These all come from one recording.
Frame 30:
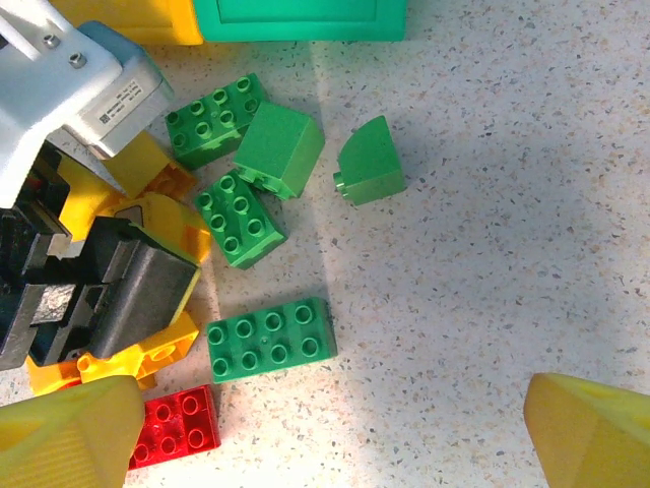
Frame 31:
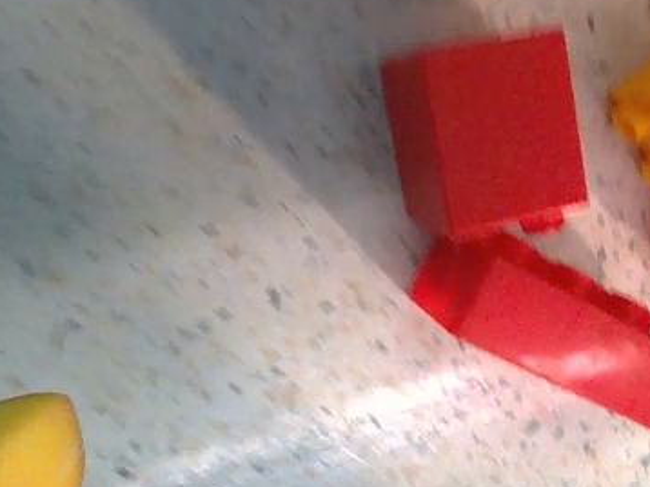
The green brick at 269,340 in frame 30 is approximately 31 mm in width.
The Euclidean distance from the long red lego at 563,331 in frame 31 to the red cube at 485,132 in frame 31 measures 49 mm.
